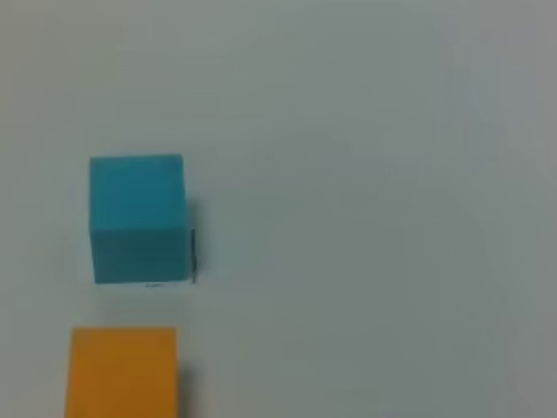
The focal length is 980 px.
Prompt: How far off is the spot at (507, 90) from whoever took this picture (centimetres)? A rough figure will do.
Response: 53

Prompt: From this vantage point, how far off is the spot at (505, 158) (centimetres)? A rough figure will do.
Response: 49

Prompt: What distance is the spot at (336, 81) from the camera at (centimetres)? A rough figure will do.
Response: 52

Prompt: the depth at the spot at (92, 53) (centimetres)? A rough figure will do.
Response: 52

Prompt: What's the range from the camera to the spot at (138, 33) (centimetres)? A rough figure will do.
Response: 54

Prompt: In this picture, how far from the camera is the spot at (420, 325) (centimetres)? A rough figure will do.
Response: 42

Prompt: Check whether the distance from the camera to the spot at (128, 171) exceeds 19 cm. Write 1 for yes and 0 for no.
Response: 1

